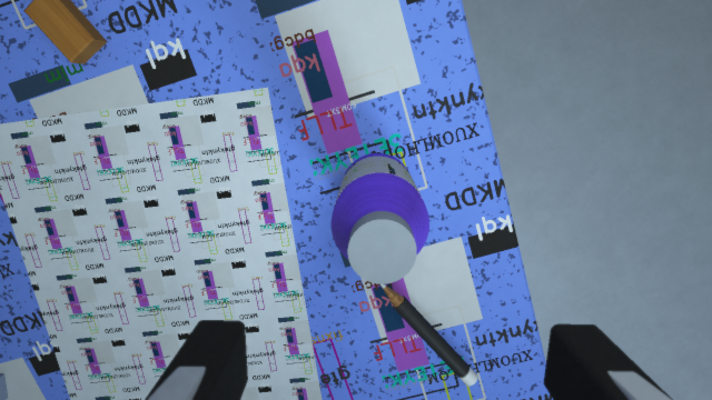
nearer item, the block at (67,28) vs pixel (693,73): block at (67,28)
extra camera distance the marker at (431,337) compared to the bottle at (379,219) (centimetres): 14.0
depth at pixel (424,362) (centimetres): 34.4
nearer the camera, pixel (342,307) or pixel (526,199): pixel (342,307)
